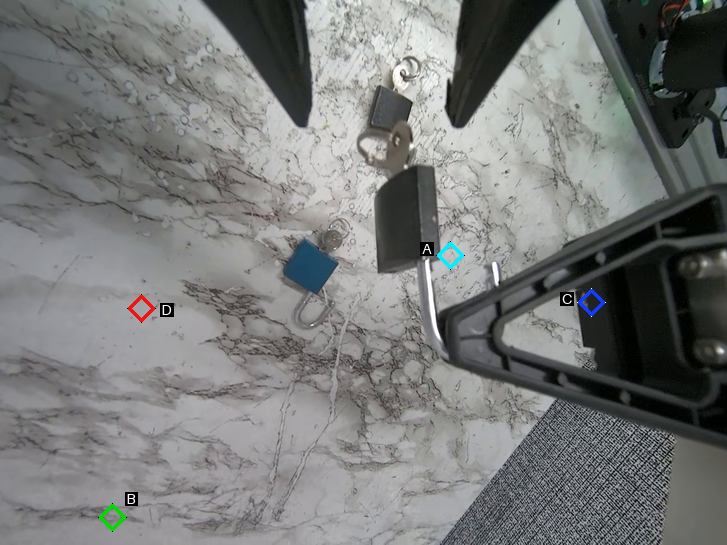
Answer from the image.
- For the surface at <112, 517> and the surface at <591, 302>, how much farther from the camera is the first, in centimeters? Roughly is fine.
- 21cm.
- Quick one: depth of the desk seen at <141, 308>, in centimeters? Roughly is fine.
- 26cm.
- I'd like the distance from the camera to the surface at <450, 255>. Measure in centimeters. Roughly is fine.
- 33cm.
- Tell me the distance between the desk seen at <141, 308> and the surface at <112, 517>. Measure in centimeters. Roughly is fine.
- 23cm.
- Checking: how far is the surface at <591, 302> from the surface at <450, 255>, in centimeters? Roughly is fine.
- 22cm.
